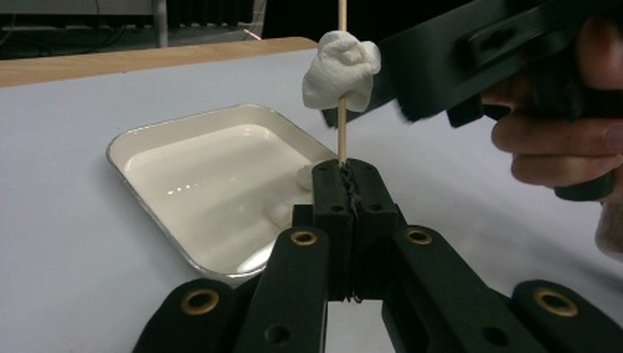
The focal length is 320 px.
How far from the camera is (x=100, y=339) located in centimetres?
14.7

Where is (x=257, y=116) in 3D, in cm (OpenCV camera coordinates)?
(-5.2, -5.8, 30.9)

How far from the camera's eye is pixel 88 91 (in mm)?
294

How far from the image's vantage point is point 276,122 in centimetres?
30.4

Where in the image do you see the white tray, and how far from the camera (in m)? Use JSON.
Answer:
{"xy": [147, 138], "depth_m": 0.244}

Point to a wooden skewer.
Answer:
(341, 133)

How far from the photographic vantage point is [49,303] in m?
0.153

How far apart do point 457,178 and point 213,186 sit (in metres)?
0.245

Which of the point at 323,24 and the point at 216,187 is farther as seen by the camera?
the point at 323,24

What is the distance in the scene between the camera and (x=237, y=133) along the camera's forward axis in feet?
0.968

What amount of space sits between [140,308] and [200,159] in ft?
0.408

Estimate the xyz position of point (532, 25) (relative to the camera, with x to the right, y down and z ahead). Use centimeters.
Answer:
(6.2, -4.2, 8.9)

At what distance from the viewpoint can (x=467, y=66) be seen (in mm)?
88

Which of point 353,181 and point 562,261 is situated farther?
point 562,261

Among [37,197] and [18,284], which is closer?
[18,284]

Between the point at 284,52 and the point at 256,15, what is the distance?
2039 millimetres

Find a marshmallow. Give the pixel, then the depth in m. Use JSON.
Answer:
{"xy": [340, 69], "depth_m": 0.107}

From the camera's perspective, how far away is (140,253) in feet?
0.602

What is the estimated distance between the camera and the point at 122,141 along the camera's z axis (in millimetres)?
228

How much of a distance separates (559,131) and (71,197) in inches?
10.68
